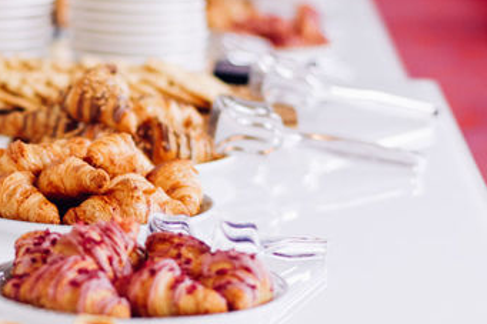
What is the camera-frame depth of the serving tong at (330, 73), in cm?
183.1
